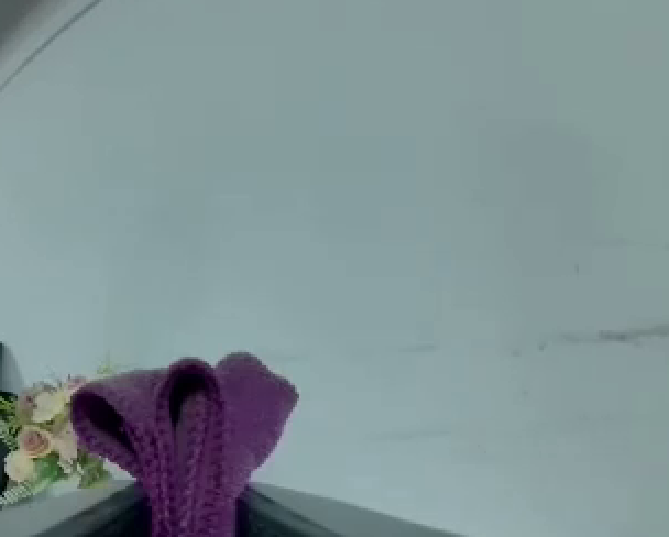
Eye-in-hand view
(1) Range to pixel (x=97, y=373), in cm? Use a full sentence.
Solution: Pixel (x=97, y=373) lies at roughly 50.0 centimetres from the camera.
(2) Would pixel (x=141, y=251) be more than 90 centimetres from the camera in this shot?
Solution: No
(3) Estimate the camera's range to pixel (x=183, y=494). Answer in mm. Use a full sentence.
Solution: From where the picture was taken, pixel (x=183, y=494) is about 69 millimetres away.
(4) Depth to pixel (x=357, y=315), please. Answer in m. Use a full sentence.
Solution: From the lens, pixel (x=357, y=315) is about 0.446 metres away.
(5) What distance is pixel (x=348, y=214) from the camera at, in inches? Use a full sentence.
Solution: The distance between the lens and pixel (x=348, y=214) is 18.6 inches.
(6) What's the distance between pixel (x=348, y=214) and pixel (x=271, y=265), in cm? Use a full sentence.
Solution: Going straight from pixel (x=348, y=214) to pixel (x=271, y=265) covers 12.8 centimetres.
